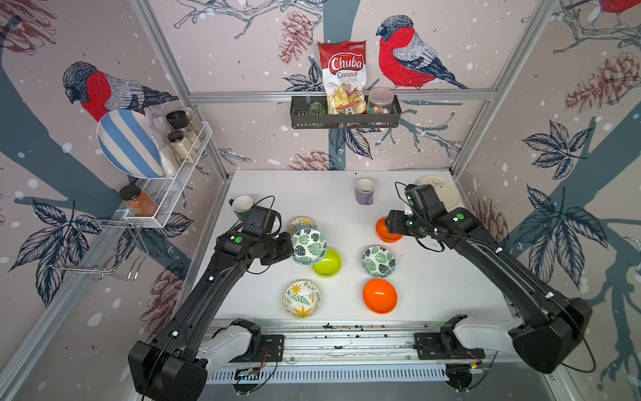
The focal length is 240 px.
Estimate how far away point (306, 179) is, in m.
1.243
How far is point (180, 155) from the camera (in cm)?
78.6
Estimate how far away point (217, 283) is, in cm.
45.7
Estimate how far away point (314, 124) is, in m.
0.897
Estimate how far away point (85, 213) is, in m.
0.581
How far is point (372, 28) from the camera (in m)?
0.808
